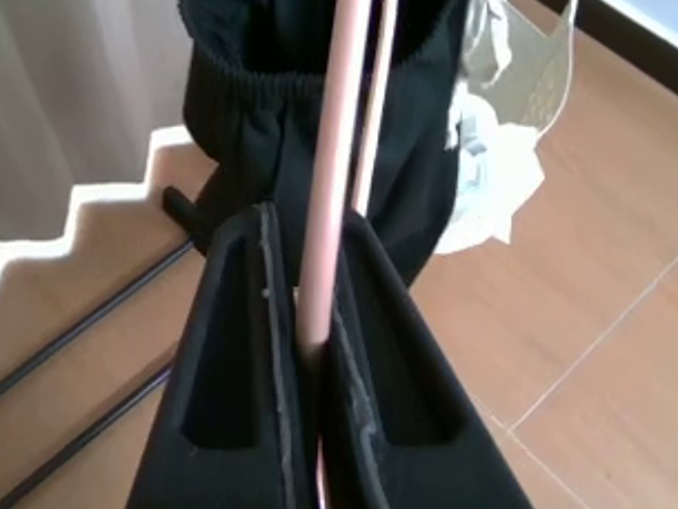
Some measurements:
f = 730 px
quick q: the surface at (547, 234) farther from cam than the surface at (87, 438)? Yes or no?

Yes

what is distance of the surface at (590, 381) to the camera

1.32 m

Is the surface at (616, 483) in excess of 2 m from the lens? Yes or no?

No

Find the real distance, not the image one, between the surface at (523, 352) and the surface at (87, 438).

0.77 m

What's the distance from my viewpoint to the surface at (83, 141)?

1.25 m

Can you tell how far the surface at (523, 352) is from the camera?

1.34 m

